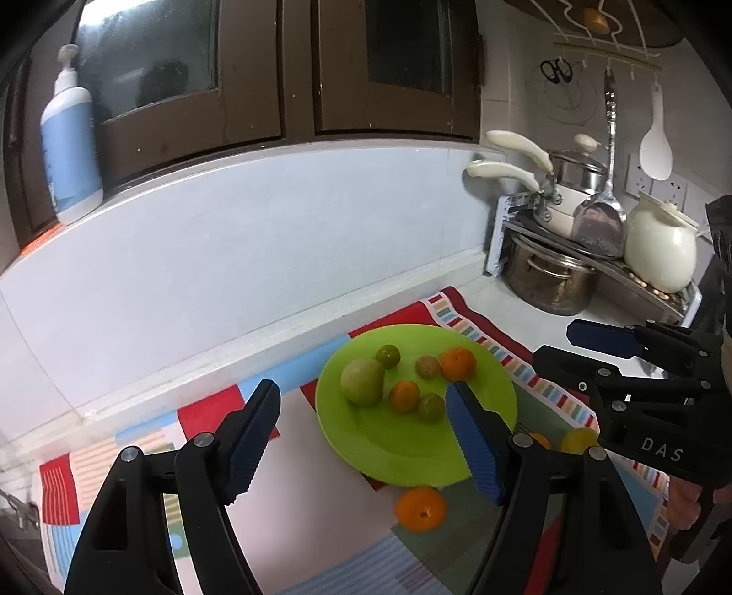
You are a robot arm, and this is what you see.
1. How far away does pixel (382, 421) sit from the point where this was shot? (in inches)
It's about 10.8 inches away.
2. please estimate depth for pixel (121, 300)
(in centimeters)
The depth is 19.9 centimeters.
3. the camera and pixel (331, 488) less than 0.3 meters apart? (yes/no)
Yes
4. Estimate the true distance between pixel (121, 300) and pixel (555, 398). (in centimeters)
It's about 50.0 centimeters.
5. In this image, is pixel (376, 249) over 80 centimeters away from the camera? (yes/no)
No
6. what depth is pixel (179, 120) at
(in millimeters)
Estimated at 199 millimeters.
